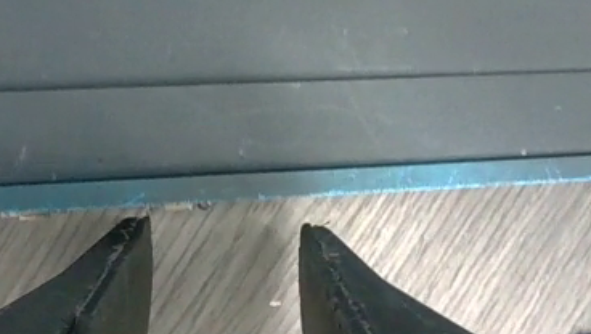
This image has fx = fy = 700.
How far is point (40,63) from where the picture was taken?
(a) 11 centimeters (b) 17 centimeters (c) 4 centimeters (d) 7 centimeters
(a) 11 centimeters
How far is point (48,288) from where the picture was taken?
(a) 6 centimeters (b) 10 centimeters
(b) 10 centimeters
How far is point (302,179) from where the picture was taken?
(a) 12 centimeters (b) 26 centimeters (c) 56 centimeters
(a) 12 centimeters
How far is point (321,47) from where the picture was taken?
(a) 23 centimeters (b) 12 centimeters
(b) 12 centimeters
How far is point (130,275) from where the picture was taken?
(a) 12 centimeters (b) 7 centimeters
(a) 12 centimeters
